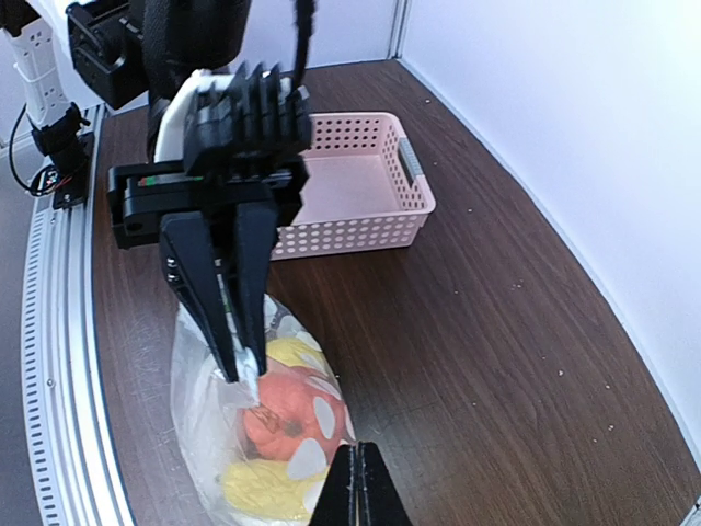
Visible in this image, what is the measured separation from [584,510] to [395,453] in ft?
0.849

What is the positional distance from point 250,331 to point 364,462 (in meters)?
0.095

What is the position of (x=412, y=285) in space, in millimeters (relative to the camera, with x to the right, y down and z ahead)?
(73, 32, 476)

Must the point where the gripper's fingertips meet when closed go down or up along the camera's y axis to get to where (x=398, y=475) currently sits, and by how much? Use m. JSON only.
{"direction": "down", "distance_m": 0.170}

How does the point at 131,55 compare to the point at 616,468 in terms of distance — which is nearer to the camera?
the point at 131,55

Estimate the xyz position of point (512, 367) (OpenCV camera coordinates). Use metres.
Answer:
(0.195, 0.133, 0.424)

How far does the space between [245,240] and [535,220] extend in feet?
1.772

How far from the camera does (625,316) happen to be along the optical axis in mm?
483

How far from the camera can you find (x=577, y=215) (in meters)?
0.540

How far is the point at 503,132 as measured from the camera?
25.28 inches

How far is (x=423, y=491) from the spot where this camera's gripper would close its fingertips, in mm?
316

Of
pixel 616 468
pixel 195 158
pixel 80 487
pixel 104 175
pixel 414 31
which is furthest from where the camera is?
pixel 414 31

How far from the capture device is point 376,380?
1.318 feet

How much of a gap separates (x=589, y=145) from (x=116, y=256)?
2.368ft

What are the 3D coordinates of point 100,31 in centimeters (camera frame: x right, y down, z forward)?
(-16.1, -14.5, 16.4)

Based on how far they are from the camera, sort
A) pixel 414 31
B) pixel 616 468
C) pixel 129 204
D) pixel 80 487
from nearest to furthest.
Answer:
pixel 129 204, pixel 80 487, pixel 616 468, pixel 414 31

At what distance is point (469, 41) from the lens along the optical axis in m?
0.633

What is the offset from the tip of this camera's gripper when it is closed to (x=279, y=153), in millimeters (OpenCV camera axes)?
(-25, -87, 17)

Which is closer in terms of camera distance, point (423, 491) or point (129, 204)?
point (129, 204)

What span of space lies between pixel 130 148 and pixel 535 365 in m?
0.743

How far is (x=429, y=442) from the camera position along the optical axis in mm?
367

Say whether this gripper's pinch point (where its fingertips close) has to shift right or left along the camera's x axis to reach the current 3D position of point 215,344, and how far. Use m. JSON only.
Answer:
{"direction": "left", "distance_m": 0.063}

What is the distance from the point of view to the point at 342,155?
23.25 inches

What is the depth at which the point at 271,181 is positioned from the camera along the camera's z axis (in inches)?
7.12

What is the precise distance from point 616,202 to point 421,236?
312 mm

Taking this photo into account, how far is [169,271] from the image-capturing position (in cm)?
17.3

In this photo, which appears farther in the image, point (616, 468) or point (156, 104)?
point (616, 468)
